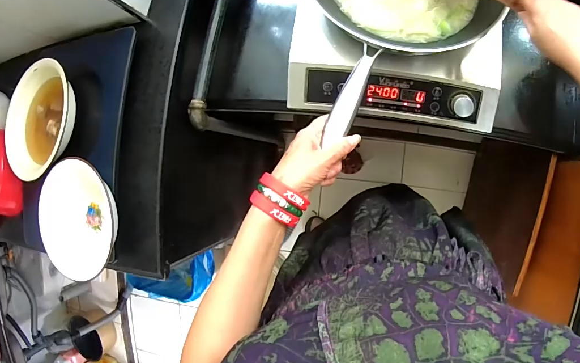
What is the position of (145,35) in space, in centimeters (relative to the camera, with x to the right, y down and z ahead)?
(-27.7, -27.4, 57.0)

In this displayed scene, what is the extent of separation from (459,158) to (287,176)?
3.461 feet

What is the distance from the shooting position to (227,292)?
35.2 centimetres

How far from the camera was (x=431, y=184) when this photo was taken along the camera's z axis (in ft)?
4.14

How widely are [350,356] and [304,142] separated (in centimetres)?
24.9

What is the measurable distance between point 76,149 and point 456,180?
1233 mm

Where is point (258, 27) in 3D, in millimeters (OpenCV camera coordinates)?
(-76, -324, 682)

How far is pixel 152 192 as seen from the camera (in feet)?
1.87

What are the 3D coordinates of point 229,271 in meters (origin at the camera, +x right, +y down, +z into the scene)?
(-0.065, 0.093, 0.356)

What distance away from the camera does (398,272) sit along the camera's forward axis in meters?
0.31

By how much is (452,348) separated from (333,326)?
0.08 metres

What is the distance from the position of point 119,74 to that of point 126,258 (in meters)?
0.33

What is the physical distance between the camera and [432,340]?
0.18 m

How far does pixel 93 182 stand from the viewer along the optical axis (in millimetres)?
556

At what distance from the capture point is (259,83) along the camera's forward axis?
69.3 centimetres

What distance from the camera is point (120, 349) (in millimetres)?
1478

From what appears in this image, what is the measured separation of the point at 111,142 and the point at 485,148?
1130mm

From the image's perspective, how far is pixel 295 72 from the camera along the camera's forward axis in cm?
55.7
